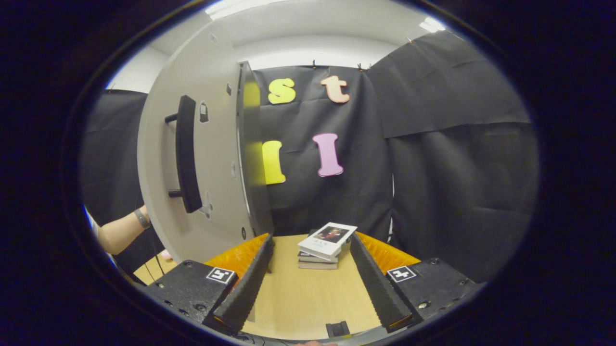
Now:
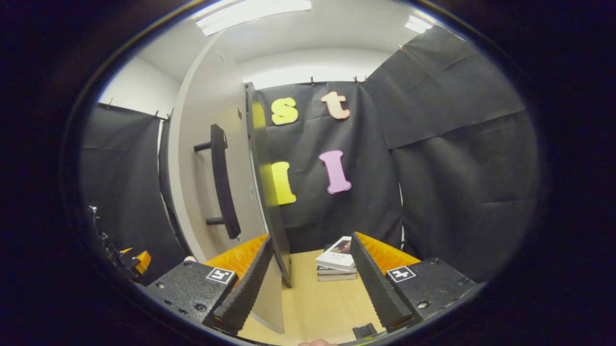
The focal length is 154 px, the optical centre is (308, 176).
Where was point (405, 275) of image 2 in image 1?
on the gripper
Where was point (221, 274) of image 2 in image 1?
on the gripper
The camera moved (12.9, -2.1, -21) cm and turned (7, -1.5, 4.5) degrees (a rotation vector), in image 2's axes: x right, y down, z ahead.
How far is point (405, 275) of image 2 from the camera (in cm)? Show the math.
Same point in image 1: it moves with the camera, so can't triangulate
Estimated depth ≈ 5.8 cm
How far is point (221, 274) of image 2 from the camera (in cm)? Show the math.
Same point in image 1: it moves with the camera, so can't triangulate
Estimated depth ≈ 6.2 cm
